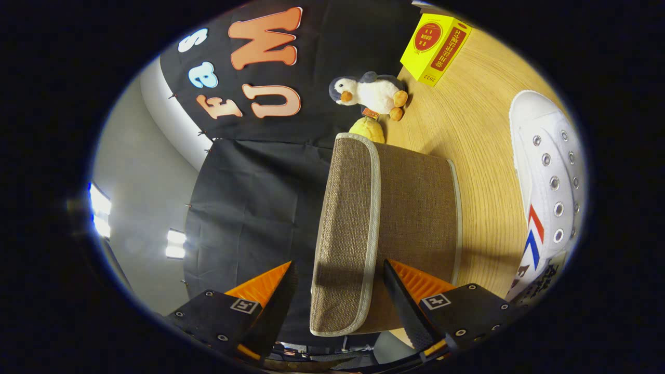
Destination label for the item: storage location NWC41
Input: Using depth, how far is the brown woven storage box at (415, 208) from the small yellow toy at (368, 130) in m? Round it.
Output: 0.38
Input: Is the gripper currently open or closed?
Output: The gripper is open.
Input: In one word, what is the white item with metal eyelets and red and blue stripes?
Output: Shoe
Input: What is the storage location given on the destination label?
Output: The storage location given is NWC41.
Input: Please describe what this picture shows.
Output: A gripper with orange-edged jaws is positioned at a brown woven box on a wooden surface, with a plush penguin, a yellow box, a white shoe and colourful letters on a black backdrop nearby.
